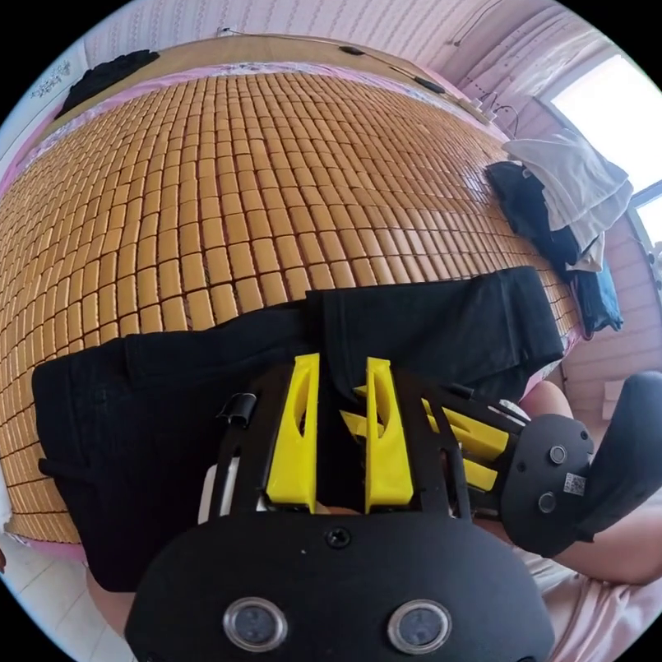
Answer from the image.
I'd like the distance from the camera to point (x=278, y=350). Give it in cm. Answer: Depth: 20.0 cm.
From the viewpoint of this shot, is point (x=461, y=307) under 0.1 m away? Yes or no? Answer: no
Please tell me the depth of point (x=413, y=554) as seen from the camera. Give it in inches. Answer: I'd estimate 1.4 in.
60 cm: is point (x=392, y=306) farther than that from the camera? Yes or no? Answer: no
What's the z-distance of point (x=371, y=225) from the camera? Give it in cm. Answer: It's 30.1 cm away.
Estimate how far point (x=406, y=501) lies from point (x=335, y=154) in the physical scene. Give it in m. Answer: That's roughly 0.437 m.
